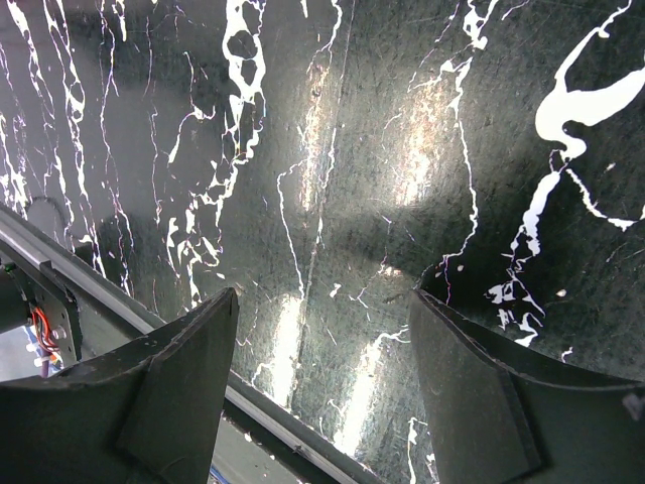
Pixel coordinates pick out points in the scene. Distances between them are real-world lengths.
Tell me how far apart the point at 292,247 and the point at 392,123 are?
73mm

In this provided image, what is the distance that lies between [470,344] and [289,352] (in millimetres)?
130

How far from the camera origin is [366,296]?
0.545ft

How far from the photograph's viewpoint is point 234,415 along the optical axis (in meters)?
0.260

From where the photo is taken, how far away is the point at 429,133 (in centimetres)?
13.1

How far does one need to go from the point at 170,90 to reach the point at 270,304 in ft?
0.395

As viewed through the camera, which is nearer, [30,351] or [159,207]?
[159,207]

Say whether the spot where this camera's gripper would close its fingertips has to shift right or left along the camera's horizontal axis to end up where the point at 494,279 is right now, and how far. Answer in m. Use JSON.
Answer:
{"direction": "right", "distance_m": 0.058}

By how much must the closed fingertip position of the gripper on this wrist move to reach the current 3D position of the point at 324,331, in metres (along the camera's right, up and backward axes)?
(0.001, -0.021, -0.037)

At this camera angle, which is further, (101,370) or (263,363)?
(263,363)

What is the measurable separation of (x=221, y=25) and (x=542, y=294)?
0.165m

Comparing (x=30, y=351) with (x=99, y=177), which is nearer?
(x=99, y=177)

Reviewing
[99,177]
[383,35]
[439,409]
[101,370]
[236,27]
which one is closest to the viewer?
[101,370]

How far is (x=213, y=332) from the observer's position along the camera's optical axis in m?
0.115

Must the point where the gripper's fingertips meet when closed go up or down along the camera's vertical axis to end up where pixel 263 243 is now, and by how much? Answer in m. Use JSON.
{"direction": "up", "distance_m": 0.021}

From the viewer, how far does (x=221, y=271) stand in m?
0.219

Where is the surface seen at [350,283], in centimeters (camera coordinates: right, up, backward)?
(1.0, -1.6, -16.9)

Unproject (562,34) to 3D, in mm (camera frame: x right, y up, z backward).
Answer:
(62, 56, -103)

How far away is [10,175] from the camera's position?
36.6cm

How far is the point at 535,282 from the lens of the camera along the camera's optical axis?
0.411 ft

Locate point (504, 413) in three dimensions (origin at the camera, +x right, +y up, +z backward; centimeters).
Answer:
(3.1, -3.0, -6.9)

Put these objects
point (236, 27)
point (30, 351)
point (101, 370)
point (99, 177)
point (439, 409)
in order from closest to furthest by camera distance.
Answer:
point (101, 370) < point (439, 409) < point (236, 27) < point (99, 177) < point (30, 351)

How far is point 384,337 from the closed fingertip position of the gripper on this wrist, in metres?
0.037

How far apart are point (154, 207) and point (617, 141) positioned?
22.7 centimetres

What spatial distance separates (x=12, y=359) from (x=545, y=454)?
2.166 ft

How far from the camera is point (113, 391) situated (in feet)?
0.205

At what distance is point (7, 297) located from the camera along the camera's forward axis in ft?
1.252
